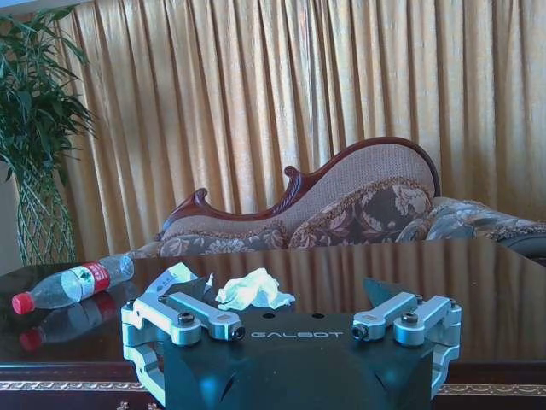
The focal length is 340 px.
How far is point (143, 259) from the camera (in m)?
0.867
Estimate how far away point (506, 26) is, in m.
2.185
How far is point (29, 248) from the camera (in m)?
2.044
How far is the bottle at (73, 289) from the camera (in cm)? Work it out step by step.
True span ≈ 6.2 cm
Edge pixels: (67, 269), (78, 301)
Span in the image = √((78 - 67)² + (301 - 269)²) = 34 px
Depth = focal length × true span / span in the image = 340 × 6.2 / 34 = 62.0 cm
